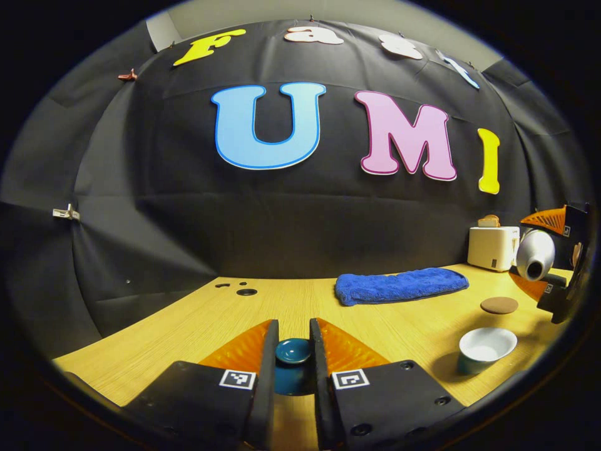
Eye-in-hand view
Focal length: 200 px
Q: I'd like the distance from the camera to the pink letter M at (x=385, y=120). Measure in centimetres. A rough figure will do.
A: 49 centimeters, roughly.
